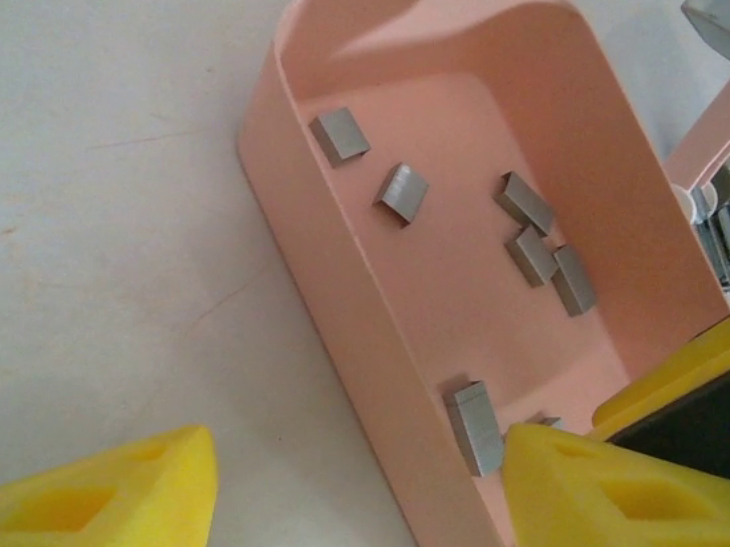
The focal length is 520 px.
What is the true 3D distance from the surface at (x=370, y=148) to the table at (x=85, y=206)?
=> That's roughly 8.4 cm.
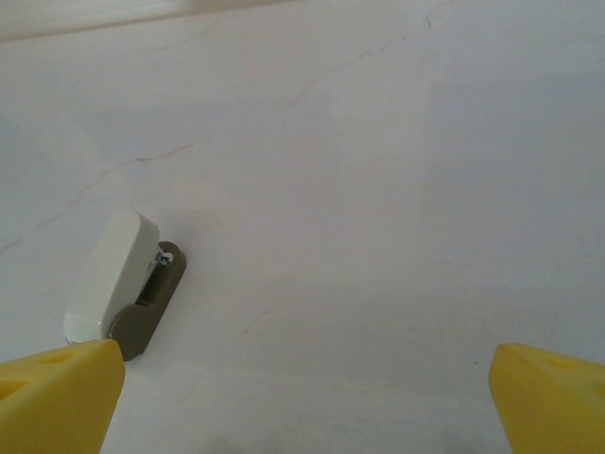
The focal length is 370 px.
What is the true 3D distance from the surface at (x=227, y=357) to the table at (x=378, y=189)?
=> That's roughly 11.8 cm.
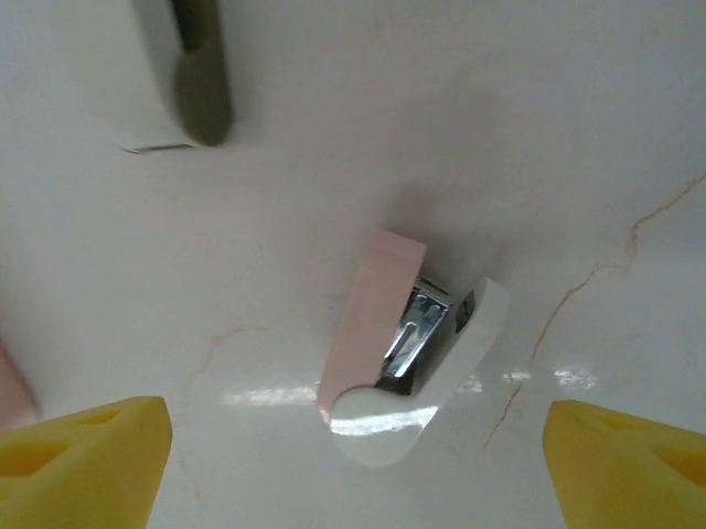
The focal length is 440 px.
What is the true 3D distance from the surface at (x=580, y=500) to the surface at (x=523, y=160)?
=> That's roughly 8.5 cm.
